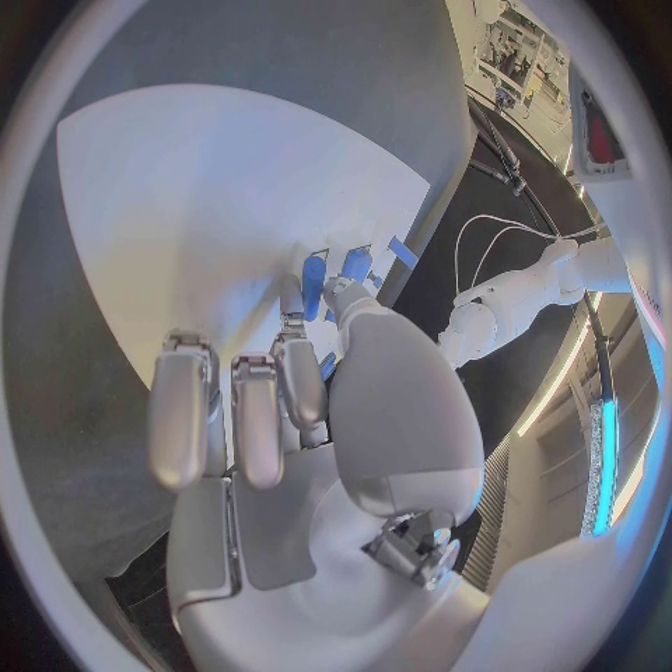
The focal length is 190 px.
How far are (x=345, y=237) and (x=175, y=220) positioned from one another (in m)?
0.130

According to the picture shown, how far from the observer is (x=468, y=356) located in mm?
295

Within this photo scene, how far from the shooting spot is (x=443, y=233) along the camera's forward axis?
1.966ft

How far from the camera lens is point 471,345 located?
0.944ft

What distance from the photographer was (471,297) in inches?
12.73

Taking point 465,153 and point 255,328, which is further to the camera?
point 465,153

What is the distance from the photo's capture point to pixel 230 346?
12.2cm

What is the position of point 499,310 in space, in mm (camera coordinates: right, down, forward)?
(319, -37, 270)

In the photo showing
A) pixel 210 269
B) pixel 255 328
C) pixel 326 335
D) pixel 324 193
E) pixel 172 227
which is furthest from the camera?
pixel 326 335

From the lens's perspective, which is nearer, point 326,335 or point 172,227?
point 172,227

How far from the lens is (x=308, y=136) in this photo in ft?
0.246

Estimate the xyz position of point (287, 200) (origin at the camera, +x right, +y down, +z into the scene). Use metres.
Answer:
(-0.023, -0.058, 0.091)

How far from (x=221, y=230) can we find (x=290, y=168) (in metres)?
0.042

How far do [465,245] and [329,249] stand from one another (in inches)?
27.36

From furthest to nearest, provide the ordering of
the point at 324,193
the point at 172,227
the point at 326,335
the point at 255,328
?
the point at 326,335, the point at 255,328, the point at 324,193, the point at 172,227

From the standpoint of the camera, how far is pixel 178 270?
65 millimetres

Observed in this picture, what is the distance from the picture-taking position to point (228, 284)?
0.093 m

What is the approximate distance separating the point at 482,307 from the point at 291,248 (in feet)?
1.127

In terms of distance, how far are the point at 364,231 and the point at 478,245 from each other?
67.1cm

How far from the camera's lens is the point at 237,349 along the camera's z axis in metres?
0.130

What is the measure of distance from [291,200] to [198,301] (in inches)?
2.59

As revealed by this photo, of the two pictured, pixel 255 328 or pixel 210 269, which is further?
pixel 255 328

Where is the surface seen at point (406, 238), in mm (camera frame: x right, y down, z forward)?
(148, -148, 328)
